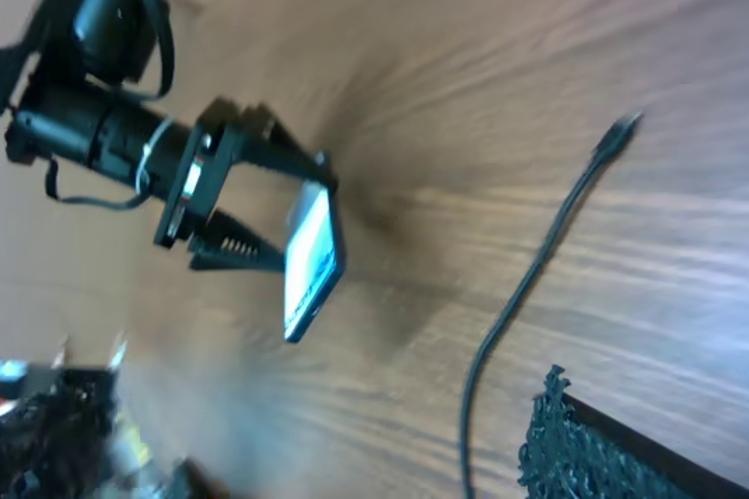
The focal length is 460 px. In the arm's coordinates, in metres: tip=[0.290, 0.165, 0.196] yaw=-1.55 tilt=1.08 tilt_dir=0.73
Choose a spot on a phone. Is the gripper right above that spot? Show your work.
Phone: pixel (312, 261)
Going straight down, the gripper lands at: (642, 399)
Offset right in the image ~ -0.136 m
Offset up in the image ~ 0.081 m
Image right, in the arm's axes = (cos(yaw), sin(yaw)) = (cos(-1.55), sin(-1.55)) = (0.021, -1.000)
Image up, in the arm's axes = (-sin(yaw), cos(yaw)) = (1.000, 0.021)
Move = offset right * image right + offset up * image up = -0.136 * (0.021, -1.000) + 0.081 * (1.000, 0.021) = (0.078, 0.138) m
New position = tip + move = (0.290, 0.165) + (0.078, 0.138) = (0.368, 0.303) m
Length of the move = sqrt(0.078**2 + 0.138**2) = 0.159 m
Lined up (within 0.02 m)? 0.159 >= 0.02, so no
